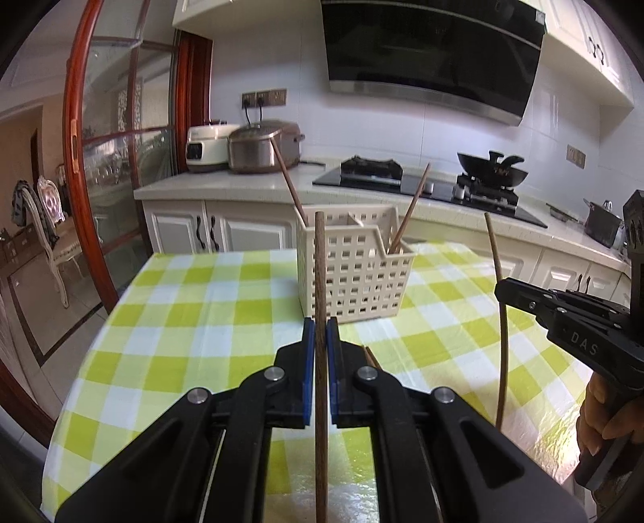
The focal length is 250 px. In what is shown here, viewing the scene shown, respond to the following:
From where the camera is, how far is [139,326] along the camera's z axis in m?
0.302

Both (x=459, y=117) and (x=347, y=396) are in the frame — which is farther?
(x=459, y=117)

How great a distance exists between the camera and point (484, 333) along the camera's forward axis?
1.048ft

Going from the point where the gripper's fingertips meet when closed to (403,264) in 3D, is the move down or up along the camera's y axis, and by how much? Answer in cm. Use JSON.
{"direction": "up", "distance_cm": 3.5}

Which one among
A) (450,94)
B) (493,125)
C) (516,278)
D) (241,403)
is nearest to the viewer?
(241,403)

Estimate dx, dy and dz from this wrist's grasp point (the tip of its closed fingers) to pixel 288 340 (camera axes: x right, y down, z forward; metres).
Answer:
(-0.043, 0.064, 0.184)

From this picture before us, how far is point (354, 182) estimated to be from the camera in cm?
74.7

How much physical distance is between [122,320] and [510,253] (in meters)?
0.943

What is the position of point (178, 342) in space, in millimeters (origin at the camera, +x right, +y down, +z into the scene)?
(-197, 107, 289)

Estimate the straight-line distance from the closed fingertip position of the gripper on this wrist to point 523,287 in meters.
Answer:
0.153

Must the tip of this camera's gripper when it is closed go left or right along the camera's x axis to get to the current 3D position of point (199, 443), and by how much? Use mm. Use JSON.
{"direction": "left", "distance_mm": 33}

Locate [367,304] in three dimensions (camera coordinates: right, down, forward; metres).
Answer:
(0.063, 0.054, 0.332)

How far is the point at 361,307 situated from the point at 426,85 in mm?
992

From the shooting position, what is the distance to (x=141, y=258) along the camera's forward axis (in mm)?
1083

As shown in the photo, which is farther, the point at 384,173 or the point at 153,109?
the point at 153,109

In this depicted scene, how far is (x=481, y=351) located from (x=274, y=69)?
139.0 cm

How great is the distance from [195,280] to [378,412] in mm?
437

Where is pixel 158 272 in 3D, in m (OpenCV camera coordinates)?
(-0.337, 0.016, 0.436)

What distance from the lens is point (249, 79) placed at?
1009 mm

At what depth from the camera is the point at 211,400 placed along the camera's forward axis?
0.211 feet

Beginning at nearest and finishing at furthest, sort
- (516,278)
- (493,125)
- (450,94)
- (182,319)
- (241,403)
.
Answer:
(241,403) < (182,319) < (516,278) < (450,94) < (493,125)

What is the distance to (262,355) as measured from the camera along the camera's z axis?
0.288 metres

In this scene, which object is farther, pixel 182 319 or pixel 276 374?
pixel 182 319

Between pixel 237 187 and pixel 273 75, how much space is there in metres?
0.784

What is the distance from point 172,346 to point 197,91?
1.428 metres

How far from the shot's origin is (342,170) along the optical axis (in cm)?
81.0

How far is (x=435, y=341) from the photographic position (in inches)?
12.28
